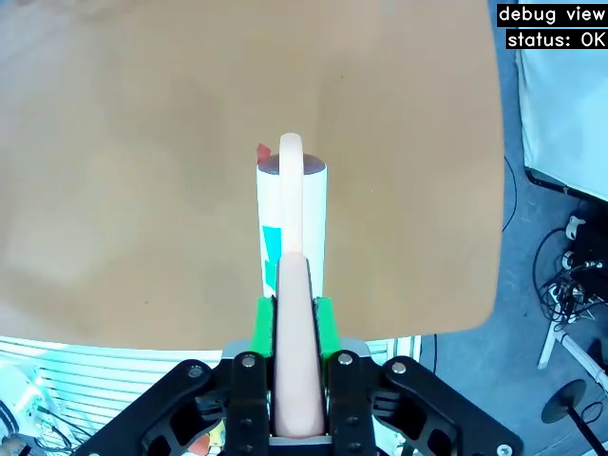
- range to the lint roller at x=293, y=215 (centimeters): 17
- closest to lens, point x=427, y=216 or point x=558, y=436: point x=427, y=216
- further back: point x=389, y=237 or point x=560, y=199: point x=560, y=199
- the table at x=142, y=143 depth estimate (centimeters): 37
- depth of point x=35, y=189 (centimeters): 39
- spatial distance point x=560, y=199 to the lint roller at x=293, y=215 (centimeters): 133
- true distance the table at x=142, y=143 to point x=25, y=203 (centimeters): 24
